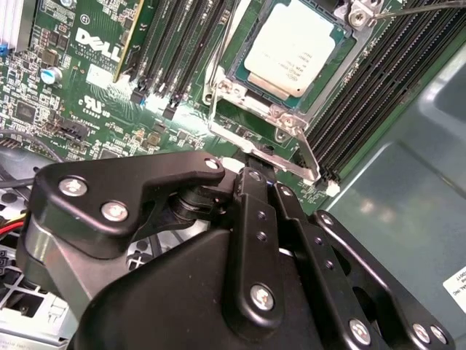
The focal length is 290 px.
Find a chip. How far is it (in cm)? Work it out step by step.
Position in the image: (25, 111)
Endpoints: (17, 109), (34, 115)
Size in the image = sqrt((34 - 17)^2 + (115 - 109)^2) = 18 px
True size ≈ 1.1 cm
Depth = focal length * true size / size in the image = 290 * 1.1 / 18 = 17.7 cm
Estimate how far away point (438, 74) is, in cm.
18.1
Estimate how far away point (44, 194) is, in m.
0.065
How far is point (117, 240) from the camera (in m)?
0.067
